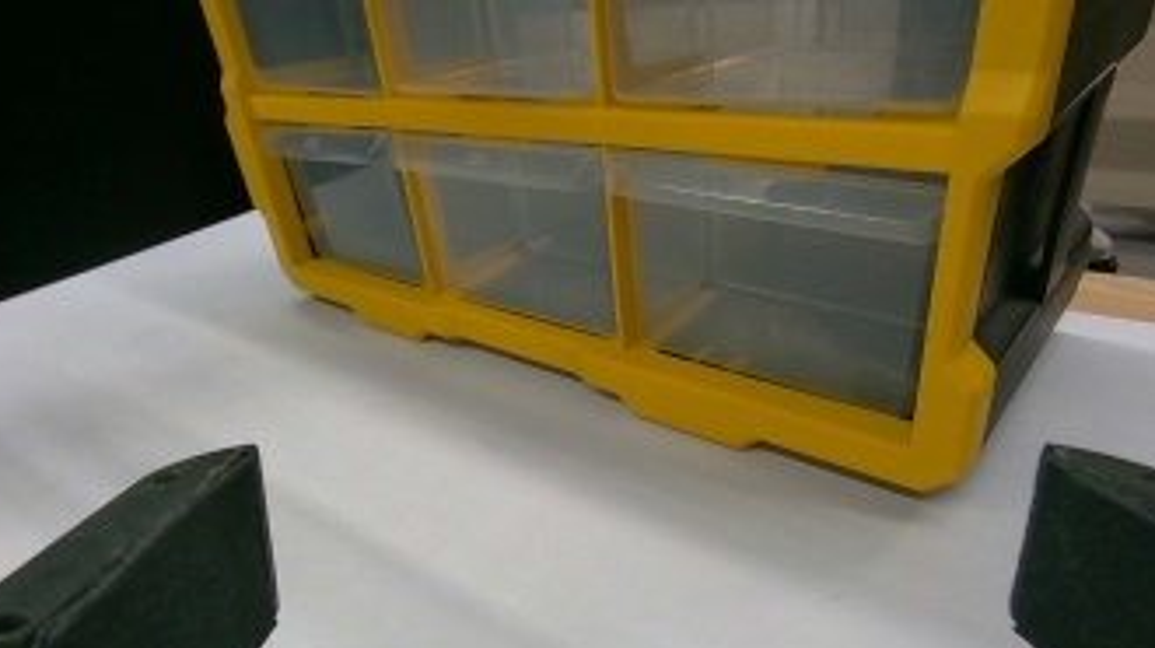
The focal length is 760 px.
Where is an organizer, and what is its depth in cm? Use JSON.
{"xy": [715, 201], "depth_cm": 24.4}
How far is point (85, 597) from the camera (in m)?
0.064
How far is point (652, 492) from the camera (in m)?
0.271
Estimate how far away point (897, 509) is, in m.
0.247
